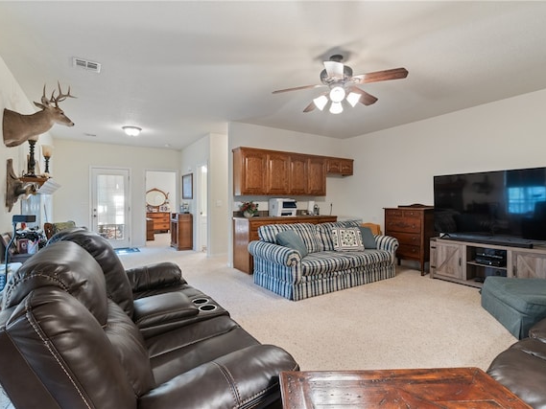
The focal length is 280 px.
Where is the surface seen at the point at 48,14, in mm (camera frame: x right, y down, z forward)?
(-1722, -1457, 2114)

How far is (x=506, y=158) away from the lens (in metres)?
4.00

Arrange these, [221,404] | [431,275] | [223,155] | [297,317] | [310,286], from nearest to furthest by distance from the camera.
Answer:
[221,404], [297,317], [310,286], [431,275], [223,155]

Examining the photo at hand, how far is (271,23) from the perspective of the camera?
7.27ft

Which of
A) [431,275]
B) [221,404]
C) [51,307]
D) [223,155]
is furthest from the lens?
[223,155]

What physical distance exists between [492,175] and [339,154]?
3163 mm

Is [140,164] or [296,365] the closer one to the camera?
[296,365]

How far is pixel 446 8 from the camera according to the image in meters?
2.06

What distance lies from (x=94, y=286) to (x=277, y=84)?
3038 millimetres

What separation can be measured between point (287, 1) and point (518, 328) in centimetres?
327

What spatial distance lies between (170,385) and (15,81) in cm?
408

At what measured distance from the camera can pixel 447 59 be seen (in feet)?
9.21

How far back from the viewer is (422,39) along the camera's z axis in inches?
96.8

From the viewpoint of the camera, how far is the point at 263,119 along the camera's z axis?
489 cm

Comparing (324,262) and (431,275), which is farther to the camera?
(431,275)

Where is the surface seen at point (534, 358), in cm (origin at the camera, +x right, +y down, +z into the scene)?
(139, 82, 148)

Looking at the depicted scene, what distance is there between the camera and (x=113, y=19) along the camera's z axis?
217 cm

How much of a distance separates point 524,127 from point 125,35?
4958 millimetres

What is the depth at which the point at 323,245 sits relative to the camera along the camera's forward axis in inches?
170

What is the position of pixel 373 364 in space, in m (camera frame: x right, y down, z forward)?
(0.77, 1.22, 2.10)

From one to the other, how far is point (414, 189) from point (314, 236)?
224cm

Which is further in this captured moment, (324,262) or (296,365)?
(324,262)

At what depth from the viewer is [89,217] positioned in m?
6.71
